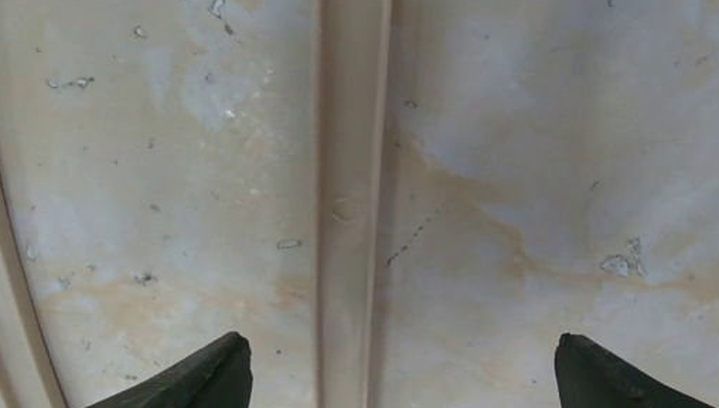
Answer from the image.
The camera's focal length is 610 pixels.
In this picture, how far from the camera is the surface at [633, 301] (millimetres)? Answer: 157 mm
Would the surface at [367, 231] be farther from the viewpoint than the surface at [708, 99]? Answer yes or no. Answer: yes
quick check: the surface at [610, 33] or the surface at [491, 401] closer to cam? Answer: the surface at [610, 33]
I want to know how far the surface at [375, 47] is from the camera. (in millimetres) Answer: 138 mm
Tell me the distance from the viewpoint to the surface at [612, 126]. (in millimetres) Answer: 138 mm
